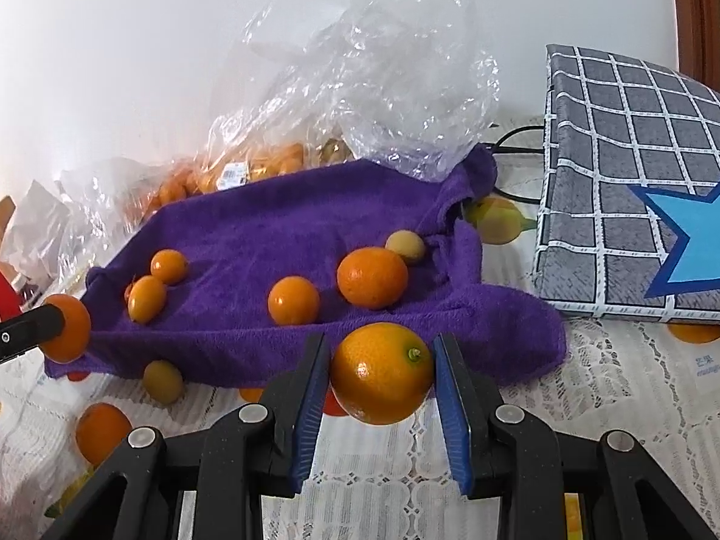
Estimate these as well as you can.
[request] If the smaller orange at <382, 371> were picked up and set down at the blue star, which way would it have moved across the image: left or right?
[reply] right
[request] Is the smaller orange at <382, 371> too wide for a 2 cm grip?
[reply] yes
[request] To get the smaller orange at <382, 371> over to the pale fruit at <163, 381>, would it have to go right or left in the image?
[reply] left
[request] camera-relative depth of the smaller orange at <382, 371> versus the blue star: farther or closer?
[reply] closer
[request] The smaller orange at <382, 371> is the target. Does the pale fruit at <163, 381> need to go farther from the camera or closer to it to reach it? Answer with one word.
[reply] closer
